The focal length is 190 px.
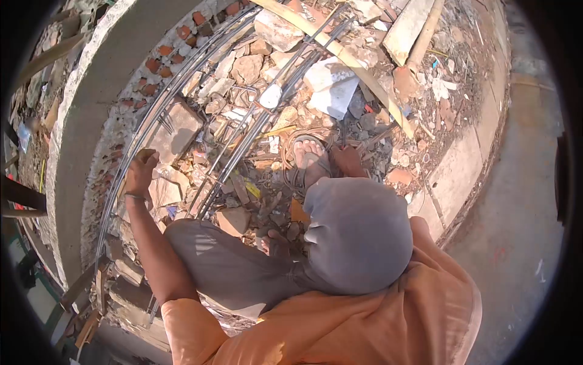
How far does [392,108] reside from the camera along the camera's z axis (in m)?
0.444

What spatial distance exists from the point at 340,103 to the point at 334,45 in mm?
166

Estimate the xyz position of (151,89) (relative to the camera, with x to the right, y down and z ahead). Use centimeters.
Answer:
(-40.9, -27.4, 41.5)

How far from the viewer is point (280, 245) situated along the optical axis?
644mm

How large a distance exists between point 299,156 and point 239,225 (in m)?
0.310

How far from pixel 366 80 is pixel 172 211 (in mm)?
780

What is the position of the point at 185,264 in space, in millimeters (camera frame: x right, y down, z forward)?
(-196, 169, 304)

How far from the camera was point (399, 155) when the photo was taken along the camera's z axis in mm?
656

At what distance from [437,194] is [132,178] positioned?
1.212 m

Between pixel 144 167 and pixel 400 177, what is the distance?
895 millimetres

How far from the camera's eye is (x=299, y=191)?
2.079ft

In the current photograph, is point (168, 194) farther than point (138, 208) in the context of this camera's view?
Yes

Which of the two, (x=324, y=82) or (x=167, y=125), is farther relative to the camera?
(x=167, y=125)

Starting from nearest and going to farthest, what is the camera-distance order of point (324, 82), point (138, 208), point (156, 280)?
point (156, 280) → point (138, 208) → point (324, 82)

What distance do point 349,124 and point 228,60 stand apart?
44.7cm

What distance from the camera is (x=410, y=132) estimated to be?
46.8 cm

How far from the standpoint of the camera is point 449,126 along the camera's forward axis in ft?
2.052

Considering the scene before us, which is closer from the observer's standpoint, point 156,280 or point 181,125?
point 156,280

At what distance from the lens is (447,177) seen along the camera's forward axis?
724mm

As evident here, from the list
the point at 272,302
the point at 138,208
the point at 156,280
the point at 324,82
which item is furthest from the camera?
the point at 324,82

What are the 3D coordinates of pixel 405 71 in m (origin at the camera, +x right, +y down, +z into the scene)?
(0.427, -0.381, 0.475)

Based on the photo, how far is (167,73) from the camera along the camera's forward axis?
426 millimetres

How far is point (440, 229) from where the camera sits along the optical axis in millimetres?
834
